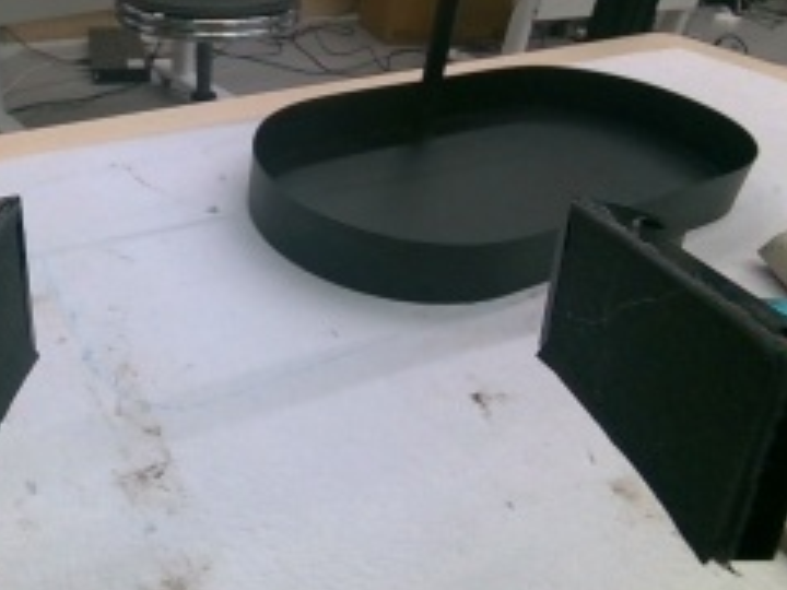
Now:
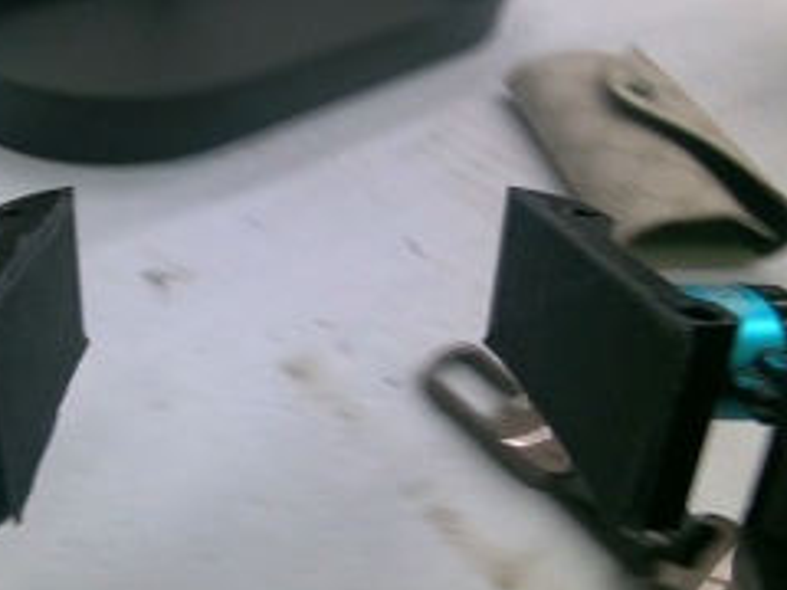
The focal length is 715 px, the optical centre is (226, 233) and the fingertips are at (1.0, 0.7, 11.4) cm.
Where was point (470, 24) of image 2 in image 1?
[715, 199]
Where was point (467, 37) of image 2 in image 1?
[713, 211]
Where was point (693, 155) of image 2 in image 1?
out of view
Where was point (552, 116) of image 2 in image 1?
out of view
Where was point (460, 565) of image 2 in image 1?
out of view
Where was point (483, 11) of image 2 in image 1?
[729, 188]
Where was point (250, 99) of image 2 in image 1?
[536, 252]
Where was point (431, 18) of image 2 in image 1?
[679, 192]
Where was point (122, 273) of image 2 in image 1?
[451, 393]
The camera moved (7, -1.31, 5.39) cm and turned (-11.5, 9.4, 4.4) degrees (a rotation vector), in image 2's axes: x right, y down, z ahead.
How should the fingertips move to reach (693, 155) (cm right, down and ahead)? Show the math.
Same point in image 1: out of view, so can't triangulate
Estimated depth ≈ 24.3 cm
Right of the camera = (x − centre x) × depth / focal length = (693 − 226) × 24.3 / 715 = 15.9 cm
Down from the camera = (y − centre y) × depth / focal length = (155 − 233) × 24.3 / 715 = -2.7 cm
Offset = (right, down, depth) − fingertips = (15.9, -2.7, 24.3) − (1.0, 0.7, 11.4) = (14.9, -3.4, 12.9) cm
Is that point where the fingertips would close? no
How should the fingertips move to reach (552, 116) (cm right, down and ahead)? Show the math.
Same point in image 1: out of view, so can't triangulate
Estimated depth ≈ 27.3 cm
Right of the camera = (x − centre x) × depth / focal length = (552 − 226) × 27.3 / 715 = 12.4 cm
Down from the camera = (y − centre y) × depth / focal length = (116 − 233) × 27.3 / 715 = -4.5 cm
Offset = (right, down, depth) − fingertips = (12.4, -4.5, 27.3) − (1.0, 0.7, 11.4) = (11.4, -5.2, 15.9) cm
Is that point where the fingertips would close? no
